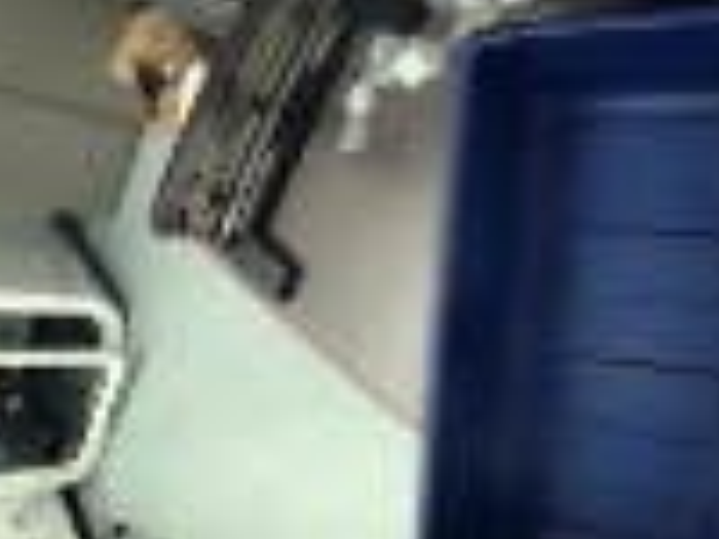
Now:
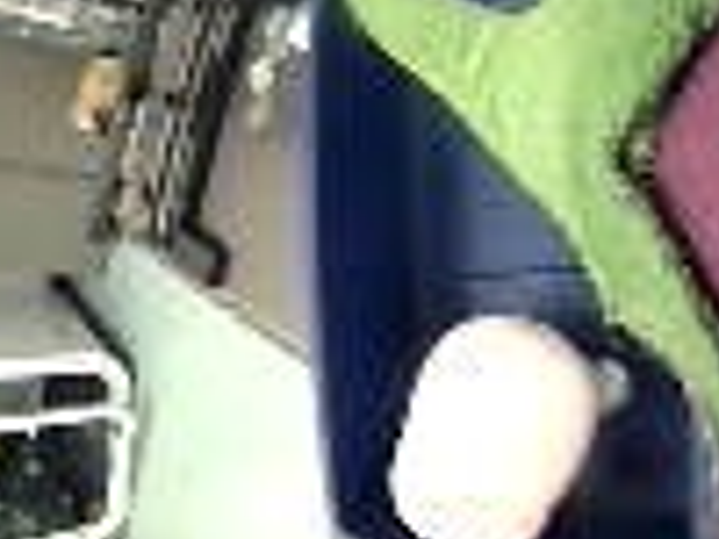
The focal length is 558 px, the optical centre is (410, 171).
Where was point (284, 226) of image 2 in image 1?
[371, 258]
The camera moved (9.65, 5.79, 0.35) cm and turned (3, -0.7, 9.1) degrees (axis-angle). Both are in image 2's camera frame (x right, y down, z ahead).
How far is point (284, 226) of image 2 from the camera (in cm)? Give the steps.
Match in image 1: (371, 258)
Lens distortion: small
Without the rotation = (371, 258) rotated by (-3, 0.7, -9.1) degrees = (394, 293)
Shift in x = 394 - 284 = 110 px
Pixels from centre = 394 - 410 = -16 px
Depth = (focal length * move right - pixels from centre * move ahead) / shift = (558 * 9.65 - (-16) * 0.35) / 110 = (5384.7 - (-5.6)) / 110 = 5390.3 / 110 = 49.0 cm
